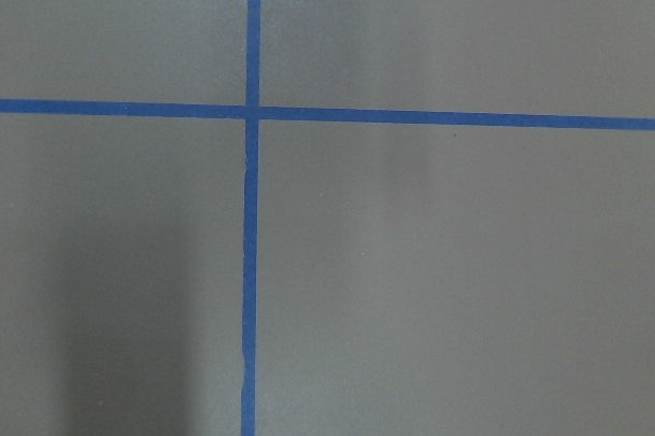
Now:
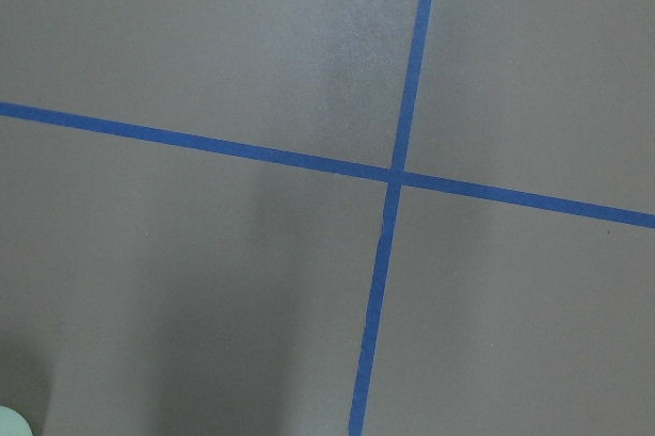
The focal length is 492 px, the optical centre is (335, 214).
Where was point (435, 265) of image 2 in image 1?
[302, 190]
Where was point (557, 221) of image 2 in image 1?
[408, 132]
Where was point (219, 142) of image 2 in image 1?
[69, 103]
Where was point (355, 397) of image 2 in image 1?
[245, 322]
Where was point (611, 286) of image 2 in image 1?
[464, 183]
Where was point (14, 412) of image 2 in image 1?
out of view
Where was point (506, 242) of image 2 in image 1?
[364, 159]
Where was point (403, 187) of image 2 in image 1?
[261, 121]
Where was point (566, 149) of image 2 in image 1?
[409, 64]
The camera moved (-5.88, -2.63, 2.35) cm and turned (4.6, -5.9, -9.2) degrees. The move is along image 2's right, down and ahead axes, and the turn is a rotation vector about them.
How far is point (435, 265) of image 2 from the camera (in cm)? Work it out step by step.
Same point in image 1: (302, 190)
Lens distortion: small
Without the rotation = (302, 190) rotated by (-4.6, 5.9, 9.2) degrees = (354, 228)
Parallax in x = 354 - 435 = -81 px
Pixels from centre = 354 - 335 = 19 px
Depth = (focal length * move right - pixels from centre * move ahead) / parallax = (492 * (-5.88) - 19 * 2.35) / (-81) = (-2892.96 - 44.65) / (-81) = -2937.61 / (-81) = 36.3 cm
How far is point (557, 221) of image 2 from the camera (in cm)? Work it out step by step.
Same point in image 1: (408, 132)
Lens distortion: small
Without the rotation = (408, 132) rotated by (-4.6, 5.9, 9.2) degrees = (469, 188)
Parallax in x = 469 - 557 = -88 px
Pixels from centre = 469 - 335 = 134 px
Depth = (focal length * move right - pixels from centre * move ahead) / parallax = (492 * (-5.88) - 134 * 2.35) / (-88) = (-2892.96 - 314.9) / (-88) = -3207.86 / (-88) = 36.5 cm
